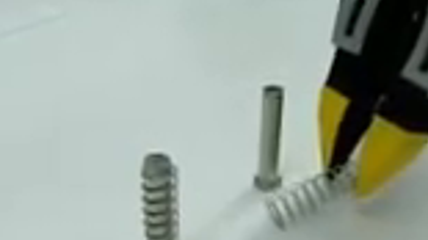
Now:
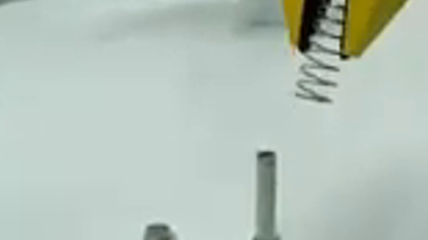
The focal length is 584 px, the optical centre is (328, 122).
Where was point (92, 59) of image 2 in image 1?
out of view
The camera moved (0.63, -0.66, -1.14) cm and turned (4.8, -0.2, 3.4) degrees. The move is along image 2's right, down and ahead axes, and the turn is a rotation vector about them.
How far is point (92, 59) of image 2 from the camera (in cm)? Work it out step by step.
In image 1: out of view, so can't triangulate
Depth by eye ≈ 72.1 cm
